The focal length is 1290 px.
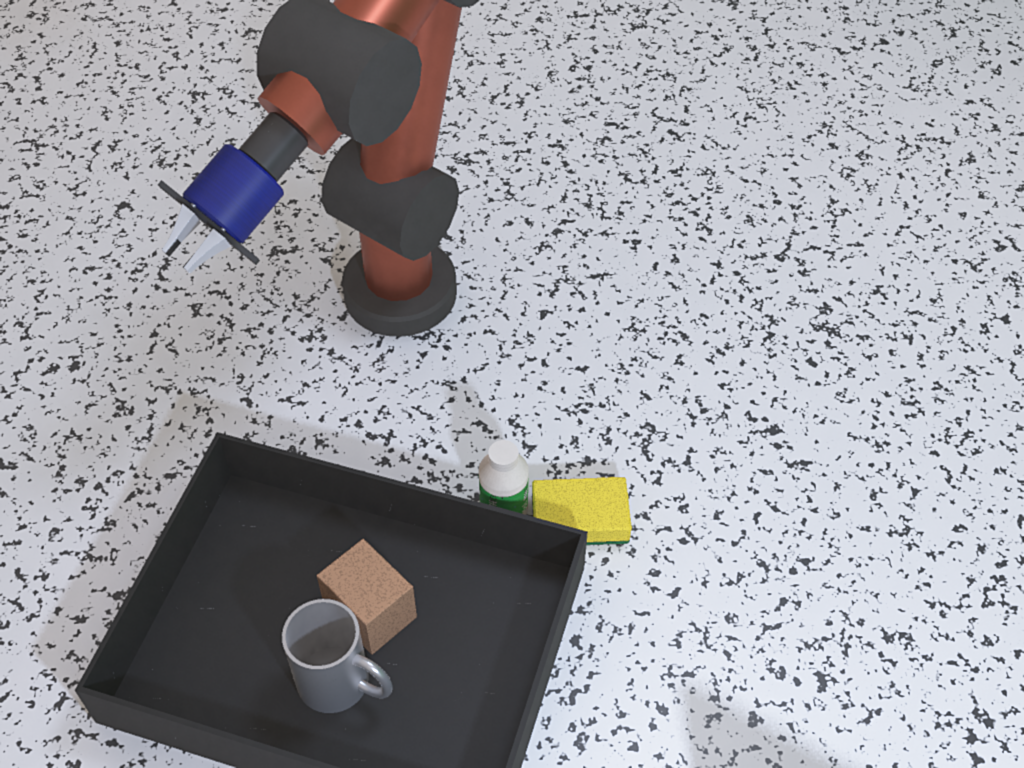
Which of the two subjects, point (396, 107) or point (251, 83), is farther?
point (251, 83)

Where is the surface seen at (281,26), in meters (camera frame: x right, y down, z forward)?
(-0.207, -0.322, 1.164)

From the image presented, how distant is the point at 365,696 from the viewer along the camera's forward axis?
1246mm

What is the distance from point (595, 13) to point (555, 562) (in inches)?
36.09

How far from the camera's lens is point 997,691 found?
1.252m

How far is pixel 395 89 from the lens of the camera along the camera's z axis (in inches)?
46.70

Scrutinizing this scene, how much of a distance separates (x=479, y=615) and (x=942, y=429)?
1.841ft

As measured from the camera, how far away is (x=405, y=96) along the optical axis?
1.206 meters

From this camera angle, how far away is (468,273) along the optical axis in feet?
5.185

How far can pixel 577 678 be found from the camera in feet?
4.135

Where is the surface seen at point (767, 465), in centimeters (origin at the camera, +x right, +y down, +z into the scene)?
(27.9, 8.9, 141.1)

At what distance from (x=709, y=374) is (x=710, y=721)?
41.9cm

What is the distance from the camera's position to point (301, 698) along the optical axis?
1.243 metres

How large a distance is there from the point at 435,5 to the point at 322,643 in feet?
2.053

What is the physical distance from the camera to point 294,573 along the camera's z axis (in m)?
1.327

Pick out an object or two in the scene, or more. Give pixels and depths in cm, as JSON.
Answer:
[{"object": "box", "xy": [370, 593], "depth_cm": 124.0}, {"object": "bottle", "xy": [504, 478], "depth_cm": 130.0}]

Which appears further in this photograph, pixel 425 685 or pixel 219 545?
pixel 219 545

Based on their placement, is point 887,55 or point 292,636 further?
point 887,55
